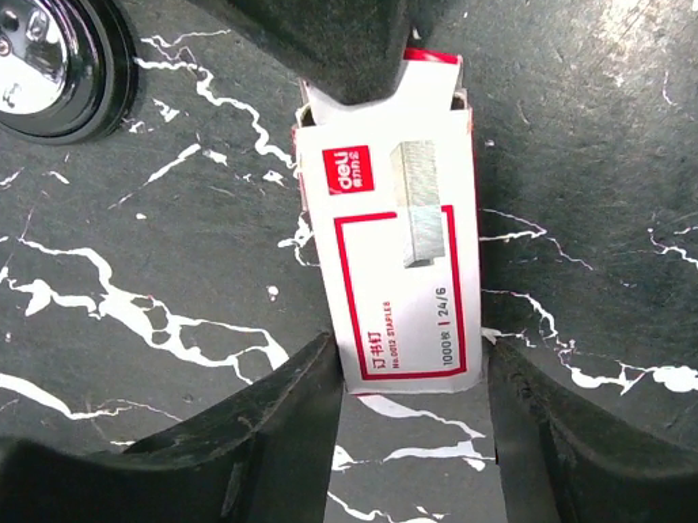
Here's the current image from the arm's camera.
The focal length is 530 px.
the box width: 1.4 inches
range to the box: 4.4 inches
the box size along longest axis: 2.8 inches
